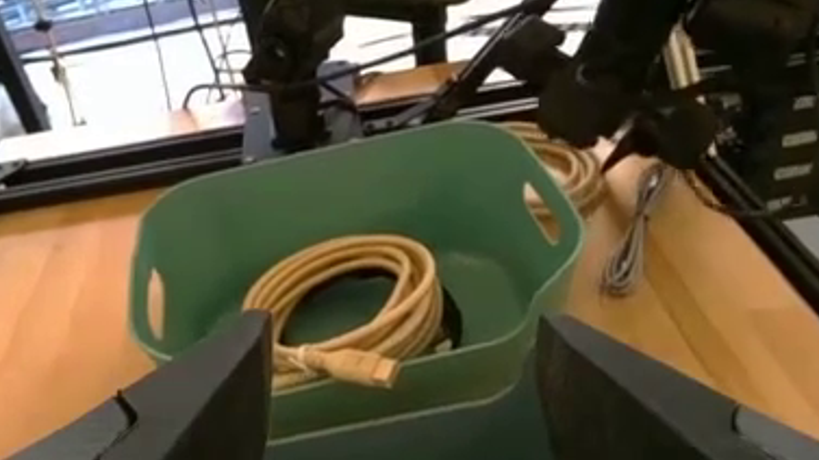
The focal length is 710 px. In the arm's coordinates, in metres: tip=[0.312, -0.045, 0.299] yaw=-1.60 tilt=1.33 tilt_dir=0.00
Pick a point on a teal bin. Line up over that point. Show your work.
Teal bin: at (429, 183)
Going straight down, the gripper lands: below the picture
Offset right in the picture ≈ 0.031 m
Offset up in the picture ≈ 0.373 m
Picture right, in the arm's axes = (cos(yaw), sin(yaw)) = (cos(-1.60), sin(-1.60)) = (-0.029, -1.000)
Picture up, in the arm's axes = (-sin(yaw), cos(yaw)) = (1.000, -0.029)
Move = offset right × picture right + offset up × picture up = 0.031 × (-0.029, -1.000) + 0.373 × (1.000, -0.029) = (0.372, -0.042) m
Target = tip + move = (0.312, -0.045) + (0.372, -0.042) = (0.684, -0.087) m
Distance to move = √(0.372² + (-0.042)²) = 0.374 m
Already lined up (within 0.02 m)? 0.374 ≥ 0.02, so no
